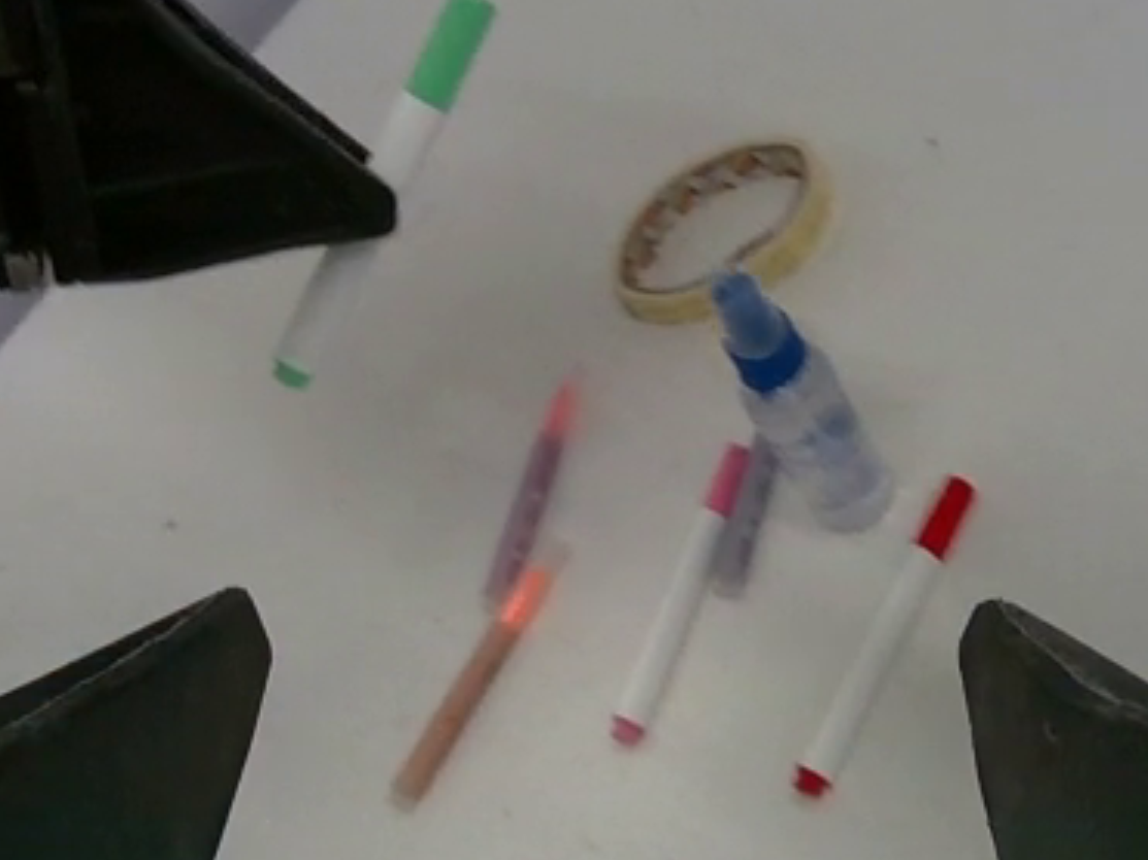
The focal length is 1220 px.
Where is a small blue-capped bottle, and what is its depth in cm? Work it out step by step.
Location: (796, 403)
Edges: (753, 422), (837, 376)
Span in pixels = √((837 - 753)² + (422 - 376)²) = 96 px
Actual span ≈ 3.1 cm
Depth = focal length · actual span / span in pixels = 1220 · 3.1 / 96 = 39.4 cm
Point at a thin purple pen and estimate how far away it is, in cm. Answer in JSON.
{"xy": [543, 471], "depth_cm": 51.6}
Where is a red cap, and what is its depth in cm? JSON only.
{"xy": [954, 502], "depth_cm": 43.1}
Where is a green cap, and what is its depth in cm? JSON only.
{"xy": [459, 32], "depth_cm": 31.2}
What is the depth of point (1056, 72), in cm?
51.6
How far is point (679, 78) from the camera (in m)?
0.61
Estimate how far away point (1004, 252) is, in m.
0.48
